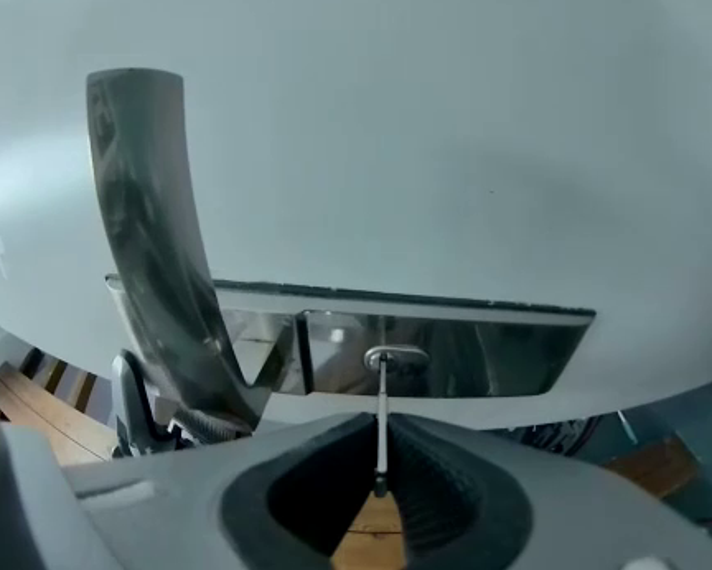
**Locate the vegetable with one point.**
No vegetable in this image.

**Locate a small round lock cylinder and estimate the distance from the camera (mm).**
(394, 358), 135 millimeters

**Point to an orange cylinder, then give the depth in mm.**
Orange cylinder not found.

